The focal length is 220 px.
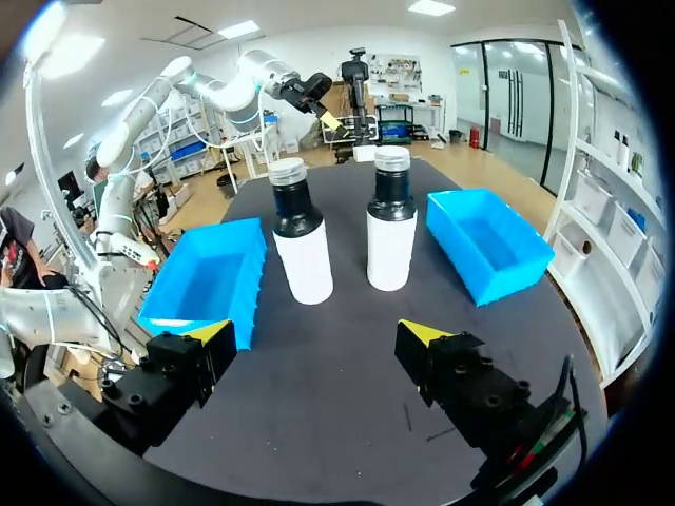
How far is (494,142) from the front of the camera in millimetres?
2875

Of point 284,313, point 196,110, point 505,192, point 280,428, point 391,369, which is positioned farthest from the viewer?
point 196,110

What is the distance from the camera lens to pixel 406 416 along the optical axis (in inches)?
6.99

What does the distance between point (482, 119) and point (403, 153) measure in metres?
4.580

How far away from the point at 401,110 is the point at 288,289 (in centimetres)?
435.2

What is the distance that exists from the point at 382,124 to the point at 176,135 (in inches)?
154.67

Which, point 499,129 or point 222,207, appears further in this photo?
point 499,129

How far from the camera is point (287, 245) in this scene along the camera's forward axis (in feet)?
0.823

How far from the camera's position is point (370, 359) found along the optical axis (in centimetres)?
24.0

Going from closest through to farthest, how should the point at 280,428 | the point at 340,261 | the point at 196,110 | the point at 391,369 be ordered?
the point at 280,428, the point at 391,369, the point at 340,261, the point at 196,110

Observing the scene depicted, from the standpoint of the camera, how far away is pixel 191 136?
3.360 meters

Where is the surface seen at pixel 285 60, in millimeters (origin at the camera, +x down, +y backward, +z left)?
(-3365, -2935, 717)

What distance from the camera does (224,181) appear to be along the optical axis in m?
2.392

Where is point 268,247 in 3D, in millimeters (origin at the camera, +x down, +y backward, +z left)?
(1, -435, 113)

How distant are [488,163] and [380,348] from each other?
146.47 inches

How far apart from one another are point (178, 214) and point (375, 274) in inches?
118.09

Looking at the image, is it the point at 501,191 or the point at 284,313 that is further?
the point at 501,191

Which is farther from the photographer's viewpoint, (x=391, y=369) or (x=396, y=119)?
(x=396, y=119)

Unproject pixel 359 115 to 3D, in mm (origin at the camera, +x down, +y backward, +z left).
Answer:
(-1505, -2219, -390)

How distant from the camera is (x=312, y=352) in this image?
10.10 inches

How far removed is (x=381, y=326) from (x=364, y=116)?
8.363ft

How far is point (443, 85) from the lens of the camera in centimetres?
322.4

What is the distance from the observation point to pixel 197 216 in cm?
231.8
